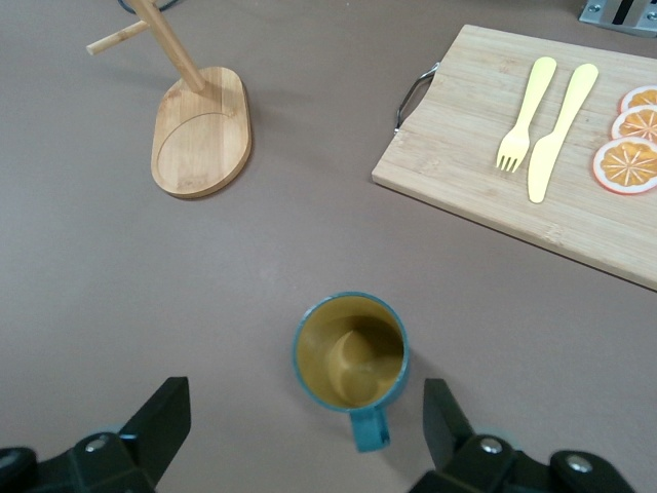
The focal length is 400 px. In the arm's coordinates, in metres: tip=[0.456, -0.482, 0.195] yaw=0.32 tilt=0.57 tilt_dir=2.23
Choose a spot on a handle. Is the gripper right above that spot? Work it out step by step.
Handle: at (368, 423)
Where the gripper would land: (354, 416)
Error right in the image: about 0.009 m
Error up in the image: about -0.005 m
Image right, in the arm's axes = (cos(yaw), sin(yaw)) = (cos(0.32), sin(0.32)) = (0.949, 0.315)
Image up, in the arm's axes = (-sin(yaw), cos(yaw)) = (-0.315, 0.949)
Move = error right * image right + error up * image up = 0.009 * (0.949, 0.315) + (-0.005) * (-0.315, 0.949) = (0.010, -0.002) m
Goal = tip + move = (0.456, -0.482) + (0.010, -0.002) = (0.466, -0.484) m
Length of the move = sqrt(0.010^2 + (-0.002)^2) = 0.010 m
Lined up (within 0.02 m)? 0.010 < 0.02, so yes
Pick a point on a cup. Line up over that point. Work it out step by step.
Cup: at (350, 353)
Where the gripper would land: (354, 416)
Error right in the image: about -0.015 m
Error up in the image: about 0.059 m
Image right, in the arm's axes = (cos(yaw), sin(yaw)) = (cos(0.32), sin(0.32)) = (0.949, 0.315)
Image up, in the arm's axes = (-sin(yaw), cos(yaw)) = (-0.315, 0.949)
Move = error right * image right + error up * image up = -0.015 * (0.949, 0.315) + 0.059 * (-0.315, 0.949) = (-0.033, 0.051) m
Goal = tip + move = (0.456, -0.482) + (-0.033, 0.051) = (0.423, -0.431) m
Length of the move = sqrt((-0.033)^2 + 0.051^2) = 0.061 m
Lined up already (within 0.02 m)? 0.061 >= 0.02, so no
